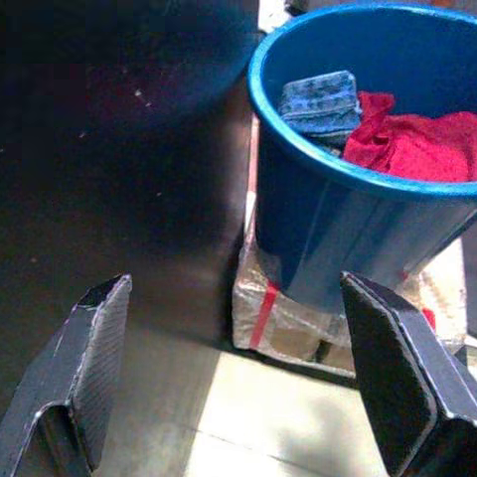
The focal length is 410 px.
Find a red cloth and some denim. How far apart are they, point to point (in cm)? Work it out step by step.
Red cloth: pixel (411, 146), depth ≈ 48.8 cm
Denim: pixel (318, 104), depth ≈ 47.3 cm
Offset in the image plane ≈ 12.7 cm
Depth offset = 48.8 - 47.3 = 1.5 cm
Straight-line distance = √(offset in the image plane² + depth offset²) = √(12.7² + 1.5²) = 12.8 cm
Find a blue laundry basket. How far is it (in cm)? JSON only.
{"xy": [332, 216], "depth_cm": 38.7}
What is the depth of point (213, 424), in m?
0.695
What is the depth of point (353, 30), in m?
0.476
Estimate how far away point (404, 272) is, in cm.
45.3
